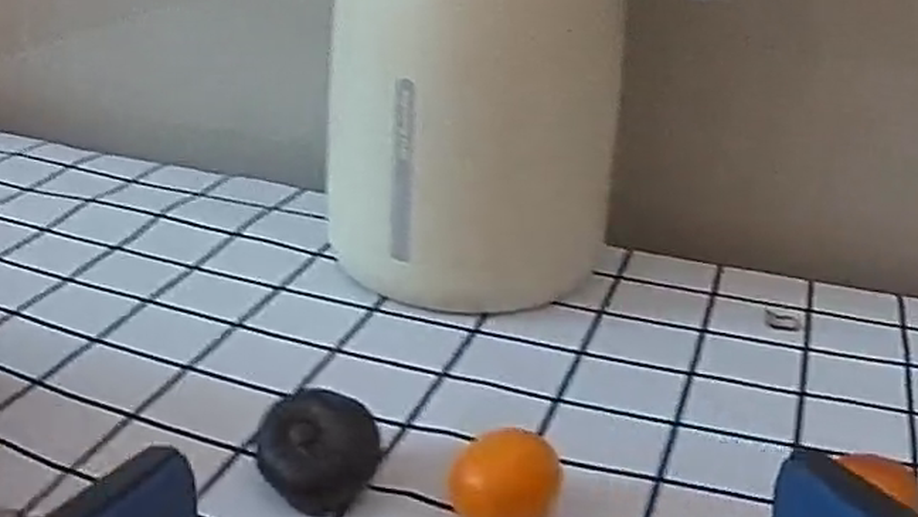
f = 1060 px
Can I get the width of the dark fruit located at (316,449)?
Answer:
4.2 centimetres
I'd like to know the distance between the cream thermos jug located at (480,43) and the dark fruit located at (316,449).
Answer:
17.9 centimetres
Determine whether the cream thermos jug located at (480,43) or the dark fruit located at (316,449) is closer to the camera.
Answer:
the dark fruit
